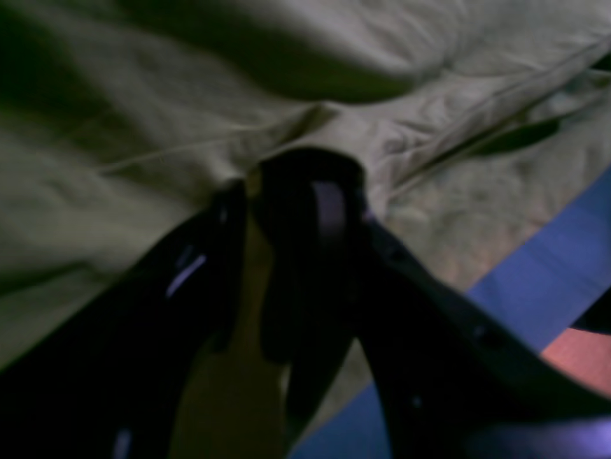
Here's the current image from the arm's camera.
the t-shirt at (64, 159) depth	11.5 cm
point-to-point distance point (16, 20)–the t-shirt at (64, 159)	4.5 cm
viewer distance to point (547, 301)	20.7 cm
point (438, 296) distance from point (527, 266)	16.3 cm
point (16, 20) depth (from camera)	10.6 cm
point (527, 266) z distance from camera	20.1 cm
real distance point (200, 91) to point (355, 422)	15.3 cm
